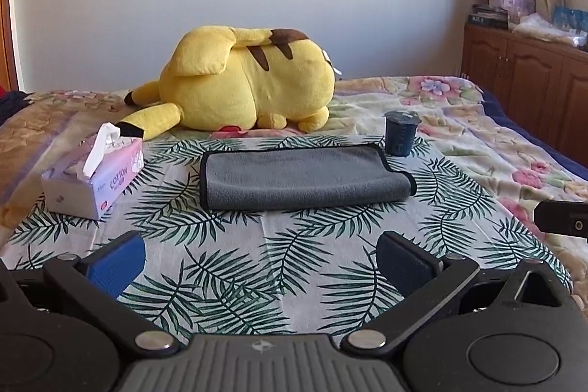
Sweeping your gaze from the left side of the picture, which of the yellow plush toy or the dark cup would you notice earlier?
The yellow plush toy
Viewing this photo the right way up, on which side of the dark cup does the yellow plush toy appear: left or right?
Left
